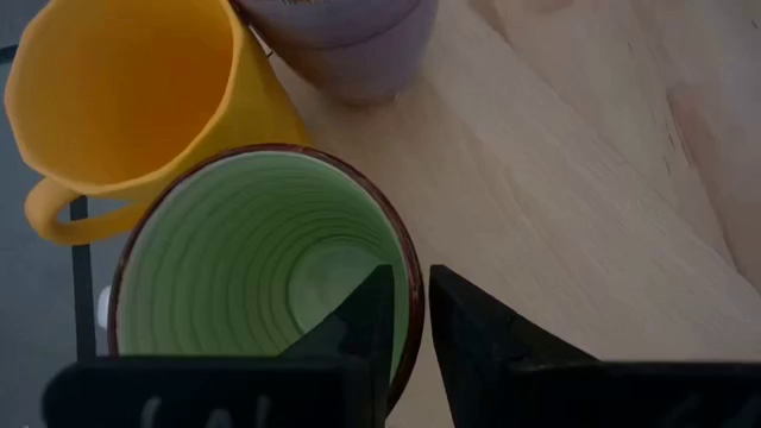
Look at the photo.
Which is nearer to bumping into the top border of the picture: the orange-yellow mug at (144, 89) or the handle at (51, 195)?
[A] the handle
[B] the orange-yellow mug
Answer: B
If I drag the handle straight toward the lilac ribbed mug at (350, 42), which way does it move in the image, right or left?
[A] left
[B] right
Answer: B
Should a hand pushing the green mug at (265, 233) toward the gripper rest on its right side, camera's view?
[A] yes
[B] no
Answer: B
Approaching the orange-yellow mug at (144, 89) to sweep it apart from the lilac ribbed mug at (350, 42): come at it from the right or left, in camera terms?
[A] left
[B] right
Answer: B
When the orange-yellow mug at (144, 89) is spotted before the green mug at (265, 233) during a straight side-to-side glance across the photo, toward which side, right or left, is the glance moving?
[A] right
[B] left
Answer: A
Suppose two grippers wait at opposite side edges of the image. Which one, left or right, has the shorter reach to the handle?
[A] right
[B] left
Answer: B
